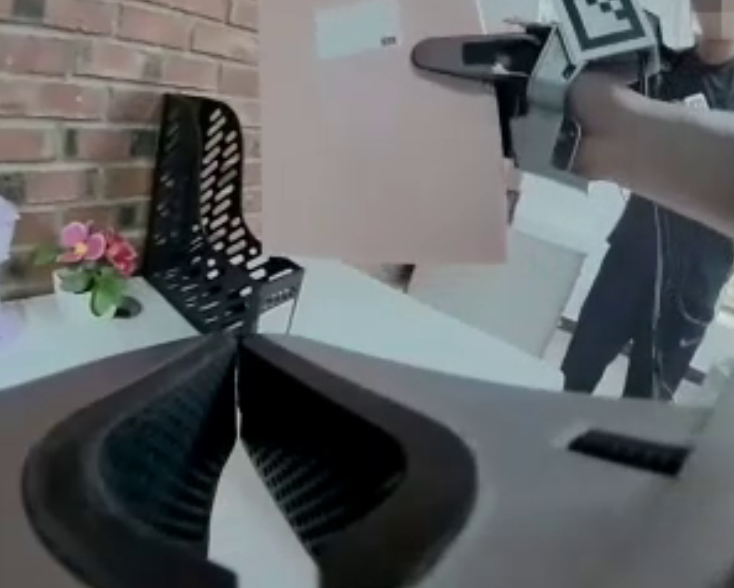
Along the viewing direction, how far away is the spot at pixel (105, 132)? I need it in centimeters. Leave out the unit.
37.4

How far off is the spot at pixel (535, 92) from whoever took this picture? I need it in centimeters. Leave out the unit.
25.5

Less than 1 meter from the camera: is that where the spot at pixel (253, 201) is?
Yes.

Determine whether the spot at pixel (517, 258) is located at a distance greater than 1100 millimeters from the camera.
Yes.

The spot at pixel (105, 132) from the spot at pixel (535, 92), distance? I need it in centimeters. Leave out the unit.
48.9

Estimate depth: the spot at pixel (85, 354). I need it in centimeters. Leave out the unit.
37.7

